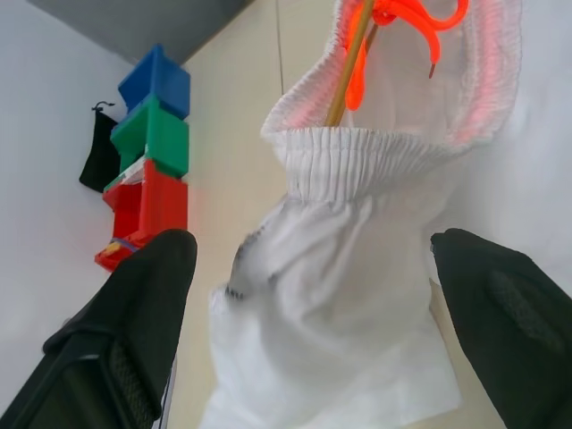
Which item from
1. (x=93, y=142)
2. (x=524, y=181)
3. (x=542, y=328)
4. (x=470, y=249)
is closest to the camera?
(x=542, y=328)

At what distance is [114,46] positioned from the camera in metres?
0.745

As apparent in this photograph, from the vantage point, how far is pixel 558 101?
0.244 meters

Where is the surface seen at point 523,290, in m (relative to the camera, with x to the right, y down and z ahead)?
(0.044, 0.014, 0.065)

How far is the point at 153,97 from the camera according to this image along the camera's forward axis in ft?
1.839

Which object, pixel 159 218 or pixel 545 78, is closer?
pixel 545 78

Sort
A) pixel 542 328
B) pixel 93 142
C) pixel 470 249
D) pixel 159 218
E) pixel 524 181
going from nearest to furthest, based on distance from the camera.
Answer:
pixel 542 328 < pixel 470 249 < pixel 524 181 < pixel 159 218 < pixel 93 142

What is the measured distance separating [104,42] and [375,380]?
0.822 metres

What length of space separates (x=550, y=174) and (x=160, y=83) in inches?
22.18

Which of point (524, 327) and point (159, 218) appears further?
point (159, 218)

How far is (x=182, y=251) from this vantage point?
0.093 m

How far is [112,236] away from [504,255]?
0.625 m

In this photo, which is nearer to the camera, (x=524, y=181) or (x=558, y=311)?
(x=558, y=311)

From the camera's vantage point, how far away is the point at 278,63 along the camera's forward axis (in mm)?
485

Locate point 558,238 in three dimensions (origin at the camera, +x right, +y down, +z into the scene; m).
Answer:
(0.175, 0.014, 0.223)

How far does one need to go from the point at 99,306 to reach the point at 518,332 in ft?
0.254

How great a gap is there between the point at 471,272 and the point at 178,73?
66.8 cm

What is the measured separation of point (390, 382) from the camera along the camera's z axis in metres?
0.256

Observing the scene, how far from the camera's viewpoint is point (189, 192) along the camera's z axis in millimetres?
557

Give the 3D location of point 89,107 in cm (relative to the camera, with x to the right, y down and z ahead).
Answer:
(-37.8, -21.0, 67.3)

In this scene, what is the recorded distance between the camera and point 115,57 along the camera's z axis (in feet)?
2.493

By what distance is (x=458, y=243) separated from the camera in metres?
0.087

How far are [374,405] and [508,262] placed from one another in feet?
0.756
